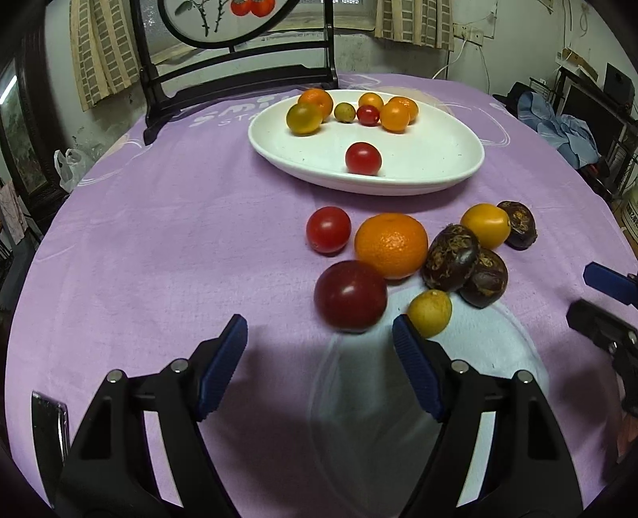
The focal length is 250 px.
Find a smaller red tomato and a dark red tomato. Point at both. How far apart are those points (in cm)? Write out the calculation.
Smaller red tomato: at (328, 230), depth: about 14.9 cm
Dark red tomato: at (350, 296), depth: about 11.2 cm
Offset in the image plane: about 3.5 cm
Depth offset = 14.9 - 11.2 = 3.7 cm
Total distance = sqrt(offset in the image plane^2 + depth offset^2) = sqrt(3.5^2 + 3.7^2) = 5.1 cm
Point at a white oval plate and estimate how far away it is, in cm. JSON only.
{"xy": [438, 159], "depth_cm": 22.9}
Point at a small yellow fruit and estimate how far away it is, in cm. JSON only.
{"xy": [430, 312], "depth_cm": 11.5}
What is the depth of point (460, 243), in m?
0.12
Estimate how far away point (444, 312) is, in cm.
11.4
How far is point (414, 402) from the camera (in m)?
0.10
